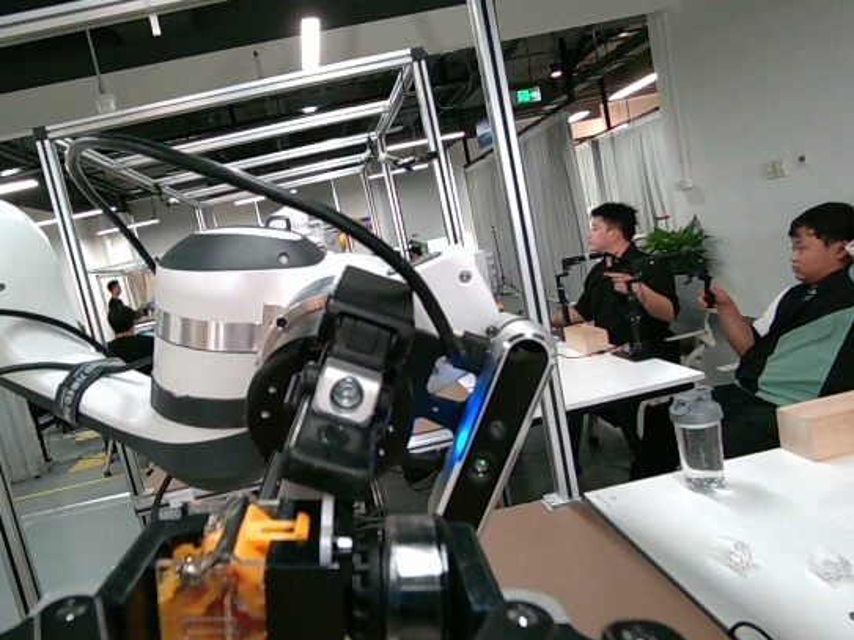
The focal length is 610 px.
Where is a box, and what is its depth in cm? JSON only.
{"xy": [815, 428], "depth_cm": 124.2}
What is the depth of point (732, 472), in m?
1.272
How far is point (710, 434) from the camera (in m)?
1.181
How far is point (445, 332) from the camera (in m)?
0.275
